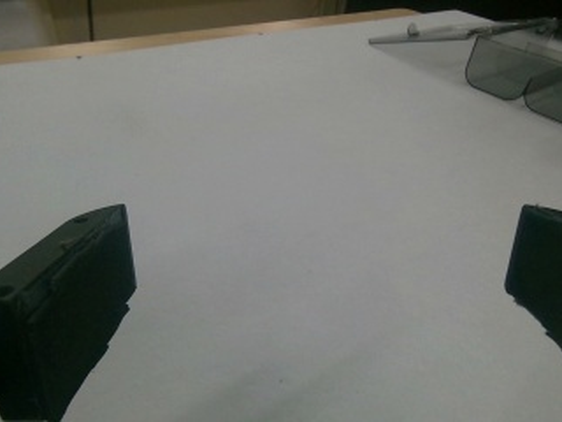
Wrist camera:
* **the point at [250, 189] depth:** 221mm
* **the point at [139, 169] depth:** 227mm
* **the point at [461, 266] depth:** 188mm
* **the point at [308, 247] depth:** 189mm
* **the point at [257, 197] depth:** 216mm
